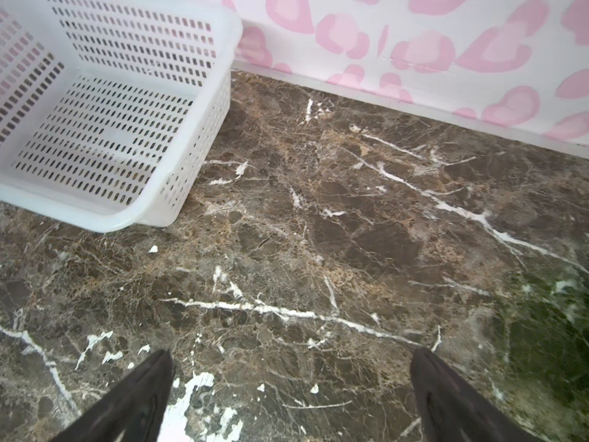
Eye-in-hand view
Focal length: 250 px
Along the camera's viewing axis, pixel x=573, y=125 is 331 mm out.
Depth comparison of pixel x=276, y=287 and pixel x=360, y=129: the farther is pixel x=360, y=129.
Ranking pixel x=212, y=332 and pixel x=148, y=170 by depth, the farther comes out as pixel x=148, y=170.
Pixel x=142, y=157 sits 338 mm from the camera.
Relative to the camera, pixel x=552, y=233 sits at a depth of 287 mm.
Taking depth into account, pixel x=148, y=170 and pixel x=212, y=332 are 217 mm apart.
